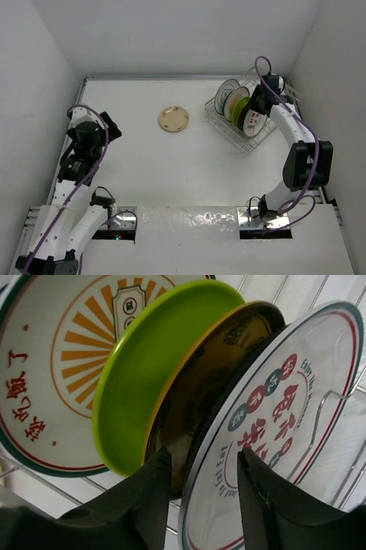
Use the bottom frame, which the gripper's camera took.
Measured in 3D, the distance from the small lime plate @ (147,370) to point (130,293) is 5.1 cm.
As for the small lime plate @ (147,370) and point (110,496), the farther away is the small lime plate @ (147,370).
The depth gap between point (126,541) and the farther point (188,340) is 12.7 cm.
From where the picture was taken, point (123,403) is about 18.3 cm away.
